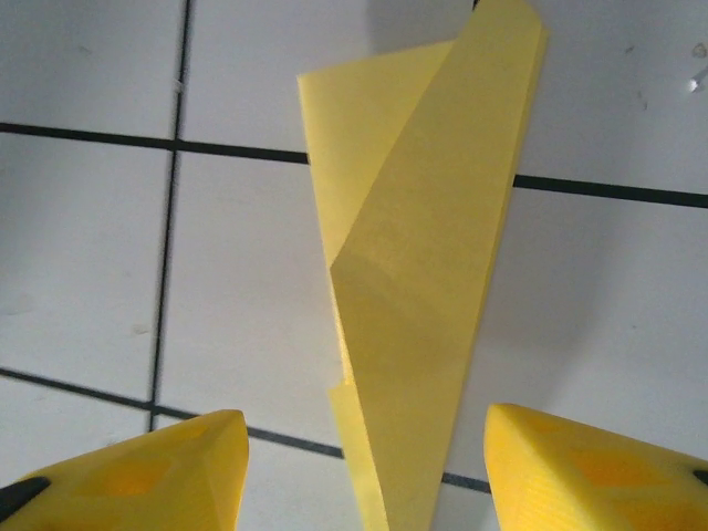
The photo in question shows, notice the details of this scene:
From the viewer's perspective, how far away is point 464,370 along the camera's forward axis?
13.9 cm

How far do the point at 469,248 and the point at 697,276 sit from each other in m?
0.066

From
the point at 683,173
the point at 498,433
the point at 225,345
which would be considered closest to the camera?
the point at 498,433

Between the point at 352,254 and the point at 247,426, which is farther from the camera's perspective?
the point at 247,426

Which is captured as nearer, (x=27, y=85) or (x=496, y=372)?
(x=496, y=372)

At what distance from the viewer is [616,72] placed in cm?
12.7

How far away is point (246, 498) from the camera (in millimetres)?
163

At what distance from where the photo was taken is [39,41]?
166 millimetres

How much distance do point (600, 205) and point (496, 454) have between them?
85 millimetres

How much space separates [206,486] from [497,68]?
13.3 centimetres

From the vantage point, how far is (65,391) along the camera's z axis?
17.6 cm

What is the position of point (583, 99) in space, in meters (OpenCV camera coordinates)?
(0.069, -0.051, 0.129)

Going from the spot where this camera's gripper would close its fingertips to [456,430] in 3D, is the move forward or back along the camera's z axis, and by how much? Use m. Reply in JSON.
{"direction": "forward", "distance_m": 0.052}

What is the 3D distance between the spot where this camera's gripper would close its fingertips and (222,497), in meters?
0.030

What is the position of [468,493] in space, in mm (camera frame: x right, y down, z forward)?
(39, 75, 145)

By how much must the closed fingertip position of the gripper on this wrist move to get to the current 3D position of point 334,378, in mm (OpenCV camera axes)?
(-9, 3, 59)

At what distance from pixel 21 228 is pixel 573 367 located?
21.2 cm

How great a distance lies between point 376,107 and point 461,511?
0.451ft

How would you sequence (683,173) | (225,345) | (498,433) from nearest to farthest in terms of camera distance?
(498,433)
(683,173)
(225,345)

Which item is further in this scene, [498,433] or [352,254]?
[352,254]

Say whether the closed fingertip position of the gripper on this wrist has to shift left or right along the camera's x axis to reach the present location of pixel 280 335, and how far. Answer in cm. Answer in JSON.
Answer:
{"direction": "left", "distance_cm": 2.8}

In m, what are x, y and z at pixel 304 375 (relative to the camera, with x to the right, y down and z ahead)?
(-0.017, 0.037, 0.154)

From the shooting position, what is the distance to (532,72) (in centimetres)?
13.1

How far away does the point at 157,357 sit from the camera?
16.6cm

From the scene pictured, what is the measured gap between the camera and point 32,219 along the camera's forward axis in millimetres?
173

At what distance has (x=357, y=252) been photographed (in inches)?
5.04
